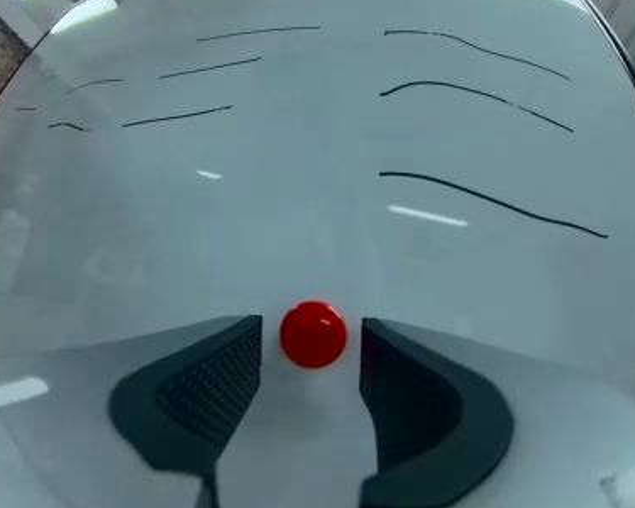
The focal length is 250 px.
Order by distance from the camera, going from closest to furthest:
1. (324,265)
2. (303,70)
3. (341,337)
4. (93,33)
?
(341,337) < (324,265) < (303,70) < (93,33)

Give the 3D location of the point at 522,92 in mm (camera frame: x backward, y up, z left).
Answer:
(-128, 104, -146)

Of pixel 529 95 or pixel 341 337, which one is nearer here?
pixel 341 337

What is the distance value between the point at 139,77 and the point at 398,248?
278 mm

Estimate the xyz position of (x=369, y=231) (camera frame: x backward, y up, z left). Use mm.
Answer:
(-126, 11, -26)

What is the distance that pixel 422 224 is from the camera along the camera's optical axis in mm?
124

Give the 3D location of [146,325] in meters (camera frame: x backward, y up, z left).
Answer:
(-0.131, -0.045, 0.095)

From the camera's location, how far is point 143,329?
13.1 centimetres

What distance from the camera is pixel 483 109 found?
13.0 centimetres

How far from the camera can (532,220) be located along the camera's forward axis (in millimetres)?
116

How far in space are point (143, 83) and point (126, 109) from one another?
0.032m

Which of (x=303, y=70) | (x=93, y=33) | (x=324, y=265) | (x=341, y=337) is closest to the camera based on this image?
(x=341, y=337)

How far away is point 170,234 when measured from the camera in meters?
0.140

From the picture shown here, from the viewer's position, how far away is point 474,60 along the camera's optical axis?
137mm

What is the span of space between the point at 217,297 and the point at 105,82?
0.922ft

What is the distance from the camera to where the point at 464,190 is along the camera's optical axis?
0.405 ft

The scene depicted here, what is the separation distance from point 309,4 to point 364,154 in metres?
0.186

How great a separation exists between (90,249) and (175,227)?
0.076m

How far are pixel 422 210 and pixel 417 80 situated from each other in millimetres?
94

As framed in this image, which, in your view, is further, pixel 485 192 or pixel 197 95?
pixel 197 95

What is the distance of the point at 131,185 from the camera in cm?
15.2

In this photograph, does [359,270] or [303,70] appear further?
[303,70]

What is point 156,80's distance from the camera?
17.4cm
